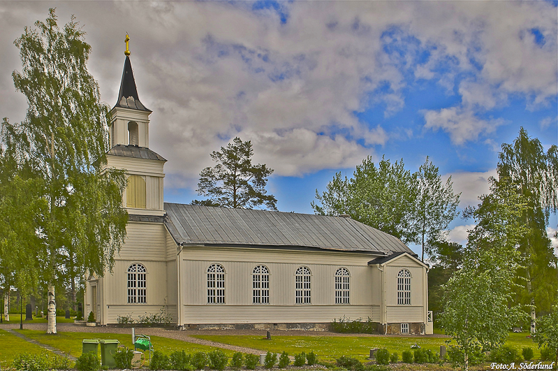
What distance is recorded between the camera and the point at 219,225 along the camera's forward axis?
104 ft

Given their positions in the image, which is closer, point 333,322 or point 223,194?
point 333,322

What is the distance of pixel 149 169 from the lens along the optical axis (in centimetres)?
3062

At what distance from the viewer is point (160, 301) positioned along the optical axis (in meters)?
29.5

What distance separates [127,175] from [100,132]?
518cm

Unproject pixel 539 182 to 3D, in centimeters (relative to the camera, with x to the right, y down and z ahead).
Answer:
(1657, -22, 3575)

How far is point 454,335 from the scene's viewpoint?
15.4 metres

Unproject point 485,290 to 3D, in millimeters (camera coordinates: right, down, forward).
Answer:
(5268, 2679, 14367)

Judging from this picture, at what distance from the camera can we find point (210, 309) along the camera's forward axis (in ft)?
95.2

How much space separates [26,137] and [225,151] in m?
27.0

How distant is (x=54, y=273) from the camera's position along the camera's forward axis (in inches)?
906

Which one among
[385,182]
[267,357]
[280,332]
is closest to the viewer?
[267,357]

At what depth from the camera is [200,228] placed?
30.8 meters

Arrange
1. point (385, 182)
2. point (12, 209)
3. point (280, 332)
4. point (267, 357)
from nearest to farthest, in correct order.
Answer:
point (267, 357) → point (12, 209) → point (280, 332) → point (385, 182)

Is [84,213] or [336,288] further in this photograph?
[336,288]

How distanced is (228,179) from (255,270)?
20.4 m

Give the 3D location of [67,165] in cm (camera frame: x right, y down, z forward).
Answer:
(-904, -87, 2402)

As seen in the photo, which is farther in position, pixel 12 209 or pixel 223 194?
pixel 223 194

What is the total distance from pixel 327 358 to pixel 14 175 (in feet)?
48.4

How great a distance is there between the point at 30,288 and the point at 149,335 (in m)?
5.19

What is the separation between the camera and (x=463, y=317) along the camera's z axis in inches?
578

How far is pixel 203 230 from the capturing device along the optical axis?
3053 cm

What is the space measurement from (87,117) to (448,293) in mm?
17010
